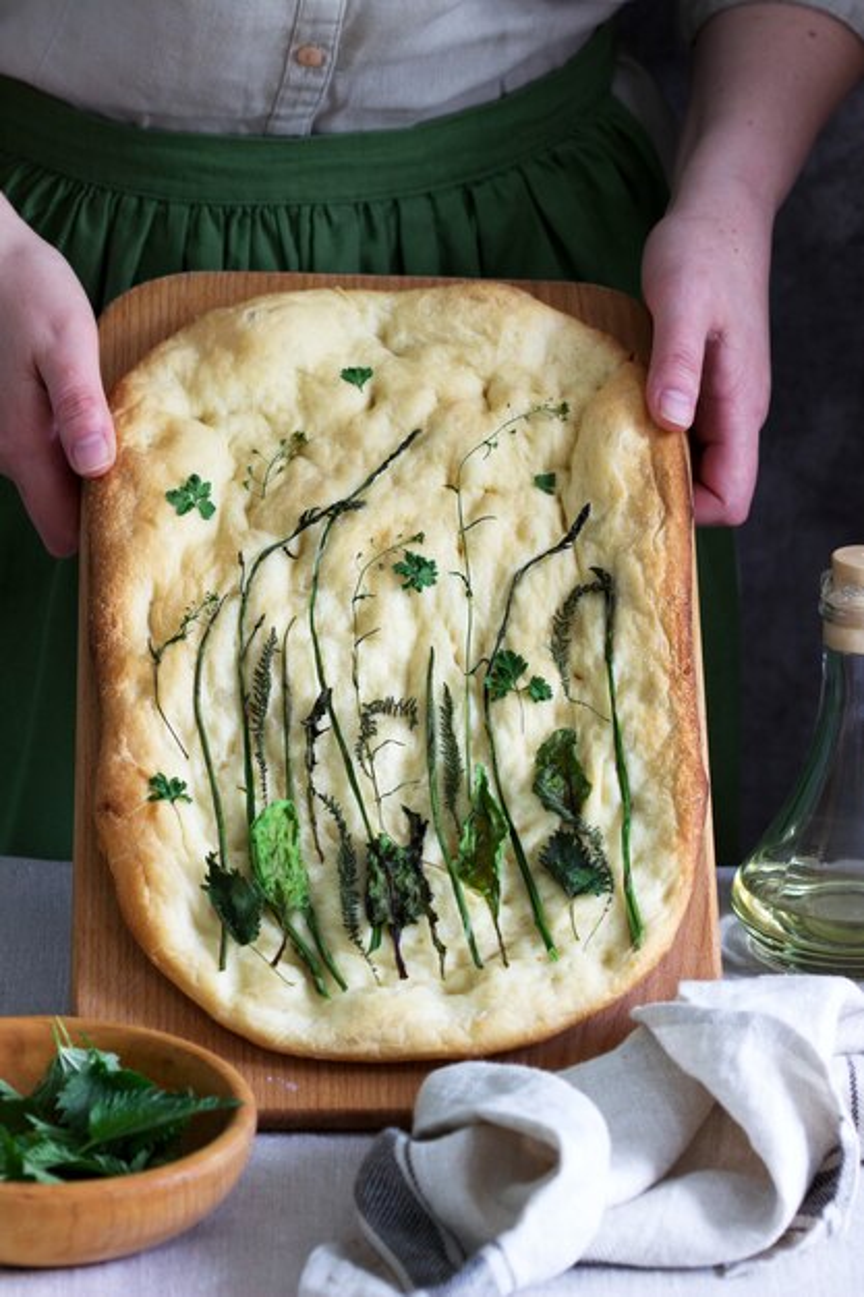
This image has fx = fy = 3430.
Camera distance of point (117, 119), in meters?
1.814 meters
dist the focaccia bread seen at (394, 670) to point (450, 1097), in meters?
0.248 meters
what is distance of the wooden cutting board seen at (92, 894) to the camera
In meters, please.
1.526 meters
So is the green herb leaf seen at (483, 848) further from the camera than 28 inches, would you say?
Yes
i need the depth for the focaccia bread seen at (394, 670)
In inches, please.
61.4 inches
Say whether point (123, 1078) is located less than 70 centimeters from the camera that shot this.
No
